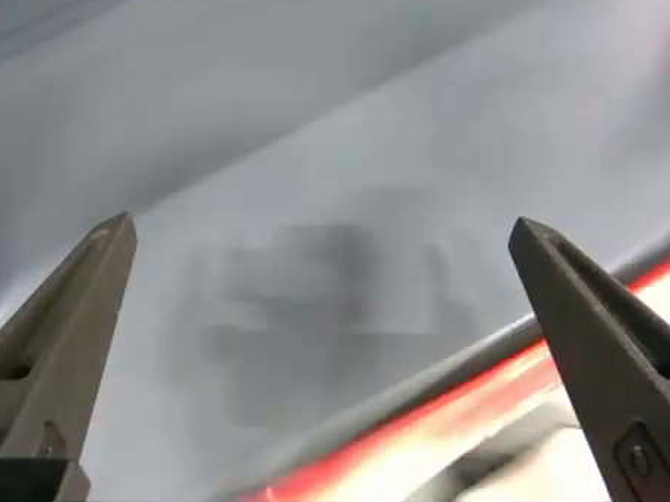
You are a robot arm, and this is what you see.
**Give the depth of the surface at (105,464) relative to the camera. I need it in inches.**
7.5 in

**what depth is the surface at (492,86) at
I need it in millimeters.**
258 mm

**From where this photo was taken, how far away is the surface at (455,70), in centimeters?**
26.4 cm

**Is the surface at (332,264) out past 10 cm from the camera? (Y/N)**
Y

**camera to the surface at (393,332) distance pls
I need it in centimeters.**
20.7 cm

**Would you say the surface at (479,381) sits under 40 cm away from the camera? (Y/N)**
Y

